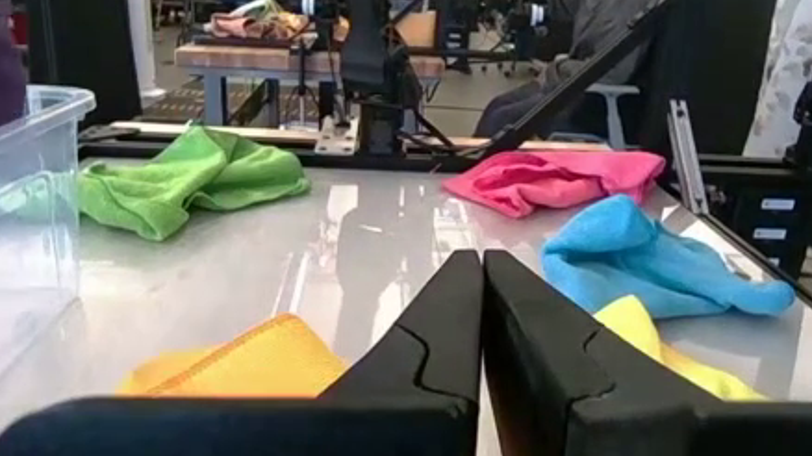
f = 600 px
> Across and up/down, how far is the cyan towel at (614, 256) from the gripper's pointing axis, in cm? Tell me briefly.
You'd move 14.2 cm right and 17.9 cm down.
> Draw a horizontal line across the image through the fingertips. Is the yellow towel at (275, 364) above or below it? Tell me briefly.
In the image, the yellow towel at (275, 364) is below the fingertips.
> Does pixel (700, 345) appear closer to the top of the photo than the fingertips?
No.
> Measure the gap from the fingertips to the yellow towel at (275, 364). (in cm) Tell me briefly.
About 22.5 cm from the yellow towel at (275, 364).
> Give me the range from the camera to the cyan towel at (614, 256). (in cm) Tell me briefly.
Estimated at 50.0 cm.
